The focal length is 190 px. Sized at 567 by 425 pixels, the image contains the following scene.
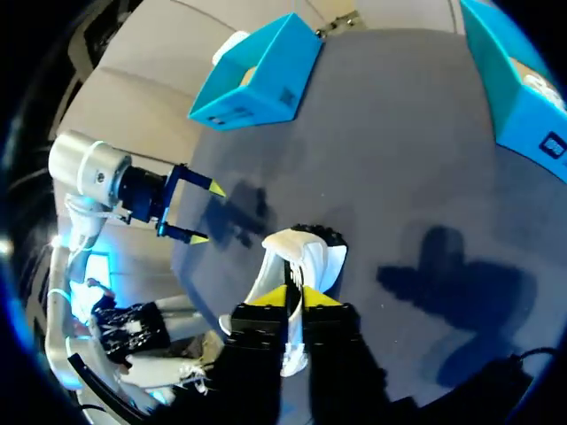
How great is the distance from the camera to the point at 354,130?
29.1cm

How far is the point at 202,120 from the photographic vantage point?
494 mm

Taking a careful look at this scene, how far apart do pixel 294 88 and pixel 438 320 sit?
1.693 ft

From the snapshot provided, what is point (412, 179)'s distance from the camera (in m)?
0.230

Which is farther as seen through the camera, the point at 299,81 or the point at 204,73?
the point at 204,73

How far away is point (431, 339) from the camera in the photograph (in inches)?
6.92

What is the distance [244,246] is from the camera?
1.389ft

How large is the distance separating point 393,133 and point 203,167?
64.0 centimetres

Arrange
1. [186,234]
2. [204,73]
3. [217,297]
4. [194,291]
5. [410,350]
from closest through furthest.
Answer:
[410,350], [186,234], [217,297], [194,291], [204,73]

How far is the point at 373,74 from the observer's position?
0.888ft

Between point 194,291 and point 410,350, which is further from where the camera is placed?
point 194,291

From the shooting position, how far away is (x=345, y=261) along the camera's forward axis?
27.9cm

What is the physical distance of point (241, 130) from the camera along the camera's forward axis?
50.2cm

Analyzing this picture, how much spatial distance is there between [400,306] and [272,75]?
468mm

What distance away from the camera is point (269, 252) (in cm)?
26.1

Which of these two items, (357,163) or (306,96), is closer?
(357,163)

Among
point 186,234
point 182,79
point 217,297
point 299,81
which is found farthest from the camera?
point 182,79

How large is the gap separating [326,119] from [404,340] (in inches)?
16.30

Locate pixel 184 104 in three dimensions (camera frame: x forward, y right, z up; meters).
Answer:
(1.255, -1.021, 1.040)

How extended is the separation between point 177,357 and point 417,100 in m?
3.485

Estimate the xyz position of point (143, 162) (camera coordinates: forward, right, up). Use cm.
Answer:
(104.7, -118.3, 43.3)

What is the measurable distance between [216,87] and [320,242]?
65.7 cm

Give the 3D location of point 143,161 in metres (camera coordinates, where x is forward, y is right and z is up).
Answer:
(1.047, -1.185, 0.441)
